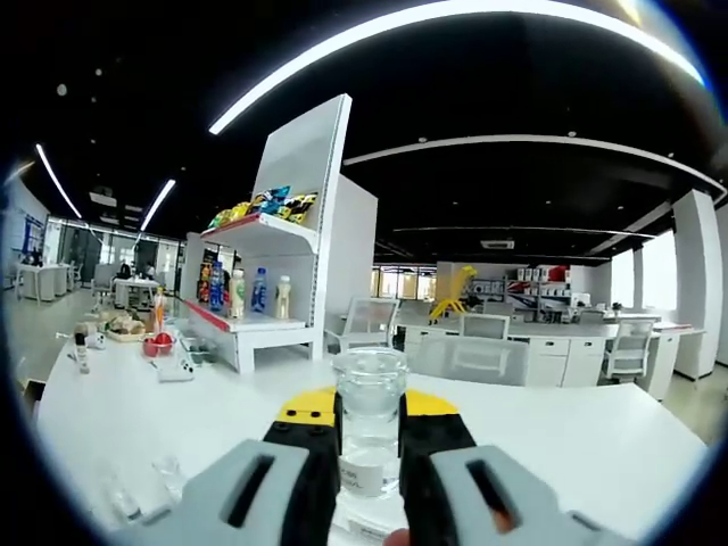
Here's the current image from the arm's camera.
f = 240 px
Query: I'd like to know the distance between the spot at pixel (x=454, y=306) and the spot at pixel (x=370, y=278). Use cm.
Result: ~174.8 cm
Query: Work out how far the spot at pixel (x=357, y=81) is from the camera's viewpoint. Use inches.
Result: ~67.8 in
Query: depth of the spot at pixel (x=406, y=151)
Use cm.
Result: ~264.3 cm
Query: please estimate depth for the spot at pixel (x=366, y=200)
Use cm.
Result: ~359.7 cm
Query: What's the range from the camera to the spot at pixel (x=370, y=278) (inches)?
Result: ~144.9 in
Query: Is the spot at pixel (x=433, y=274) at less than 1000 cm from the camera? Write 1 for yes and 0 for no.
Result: 1
